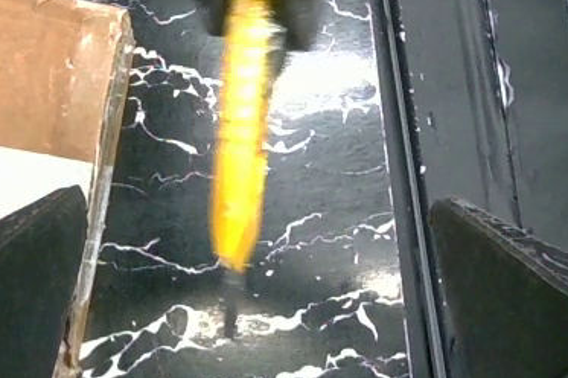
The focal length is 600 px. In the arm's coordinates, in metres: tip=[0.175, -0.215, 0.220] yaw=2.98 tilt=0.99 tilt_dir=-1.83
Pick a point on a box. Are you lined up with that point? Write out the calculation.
Box: at (40, 72)
Where the gripper would land if lowered straight down: (217, 207)
Gap right in the image: about -0.087 m
Gap up in the image: about 0.061 m
Image right, in the arm's axes = (cos(yaw), sin(yaw)) = (cos(2.98), sin(2.98)) = (-0.987, 0.161)
Image up, in the arm's axes = (-sin(yaw), cos(yaw)) = (-0.161, -0.987)
Move = gap right * image right + gap up * image up = -0.087 * (-0.987, 0.161) + 0.061 * (-0.161, -0.987) = (0.076, -0.074) m
Goal = tip + move = (0.175, -0.215) + (0.076, -0.074) = (0.251, -0.289) m
Distance to move = sqrt(0.076^2 + (-0.074)^2) = 0.106 m
Lined up (within 0.02 m)? 0.106 >= 0.02, so no
